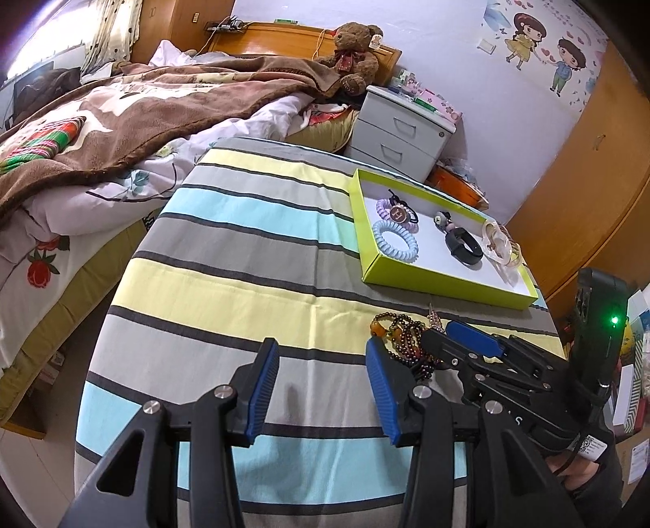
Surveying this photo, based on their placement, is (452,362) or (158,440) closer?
(158,440)

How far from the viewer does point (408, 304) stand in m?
0.215

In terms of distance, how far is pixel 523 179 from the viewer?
1026 millimetres

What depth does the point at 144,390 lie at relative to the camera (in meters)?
0.112

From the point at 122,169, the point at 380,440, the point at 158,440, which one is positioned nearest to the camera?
the point at 158,440

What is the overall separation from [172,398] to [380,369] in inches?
4.68

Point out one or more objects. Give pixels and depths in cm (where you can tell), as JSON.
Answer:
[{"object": "teddy bear", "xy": [354, 53]}, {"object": "beads", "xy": [399, 332], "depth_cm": 19.0}, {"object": "brown blanket", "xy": [163, 104], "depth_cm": 41.9}, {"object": "wooden wardrobe", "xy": [588, 182]}, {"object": "grey two-drawer nightstand", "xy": [397, 130], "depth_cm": 87.1}]

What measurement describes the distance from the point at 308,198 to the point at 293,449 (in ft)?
0.778

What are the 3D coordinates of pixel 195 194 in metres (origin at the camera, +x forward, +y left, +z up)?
(0.222, 0.129, 0.087)

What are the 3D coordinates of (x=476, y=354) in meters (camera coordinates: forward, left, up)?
(0.139, -0.104, -0.050)

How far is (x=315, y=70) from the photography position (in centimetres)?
83.2

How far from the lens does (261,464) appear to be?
4.33 inches

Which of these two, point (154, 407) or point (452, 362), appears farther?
point (452, 362)

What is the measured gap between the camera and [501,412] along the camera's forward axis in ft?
0.199

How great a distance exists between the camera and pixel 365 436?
0.447 ft

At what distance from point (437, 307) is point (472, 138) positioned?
1.390m

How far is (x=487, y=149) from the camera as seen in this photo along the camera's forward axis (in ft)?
3.448

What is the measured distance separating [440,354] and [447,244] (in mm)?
178
